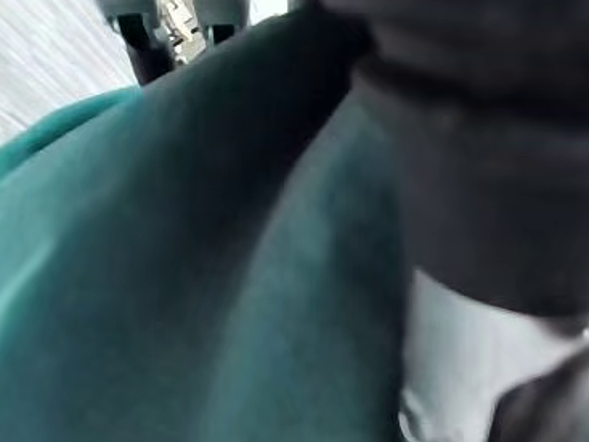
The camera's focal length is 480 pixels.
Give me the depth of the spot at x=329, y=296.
7.4 cm
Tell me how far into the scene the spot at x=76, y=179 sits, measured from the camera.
8.5 cm
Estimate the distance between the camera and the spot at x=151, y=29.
13.7 cm
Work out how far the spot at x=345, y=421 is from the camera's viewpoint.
7.2 cm
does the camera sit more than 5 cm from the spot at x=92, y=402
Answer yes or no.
yes
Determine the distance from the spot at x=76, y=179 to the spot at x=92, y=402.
3.7 cm
